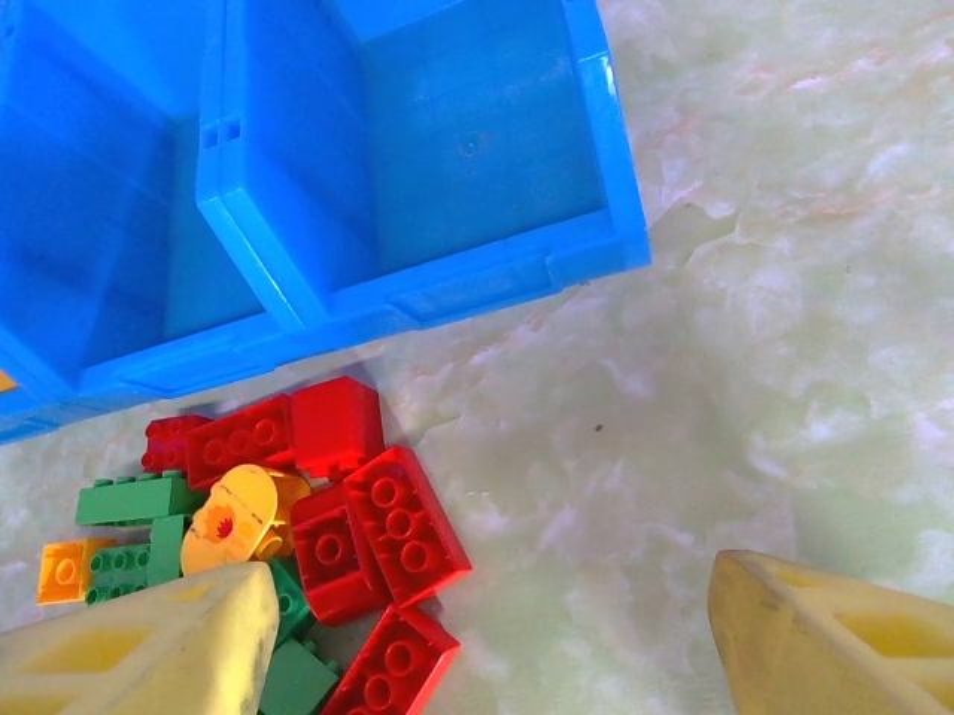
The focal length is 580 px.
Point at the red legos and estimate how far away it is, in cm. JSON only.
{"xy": [373, 520], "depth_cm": 26.5}
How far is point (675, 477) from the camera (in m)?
0.246
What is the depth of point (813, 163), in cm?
26.6
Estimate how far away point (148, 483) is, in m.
0.297
